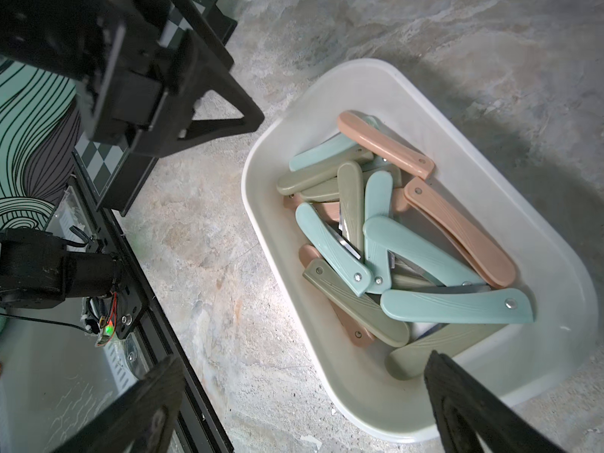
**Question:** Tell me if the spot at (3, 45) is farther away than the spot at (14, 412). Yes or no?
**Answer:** no

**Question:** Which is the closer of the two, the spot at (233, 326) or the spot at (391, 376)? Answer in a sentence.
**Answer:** The spot at (391, 376) is closer.

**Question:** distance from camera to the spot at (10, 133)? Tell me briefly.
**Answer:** Somewhere near 44.9cm.

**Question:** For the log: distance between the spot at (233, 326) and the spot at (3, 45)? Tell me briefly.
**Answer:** Somewhere around 26.4cm.

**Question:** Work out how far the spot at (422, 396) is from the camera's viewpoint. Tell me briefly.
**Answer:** Approximately 17.9cm.

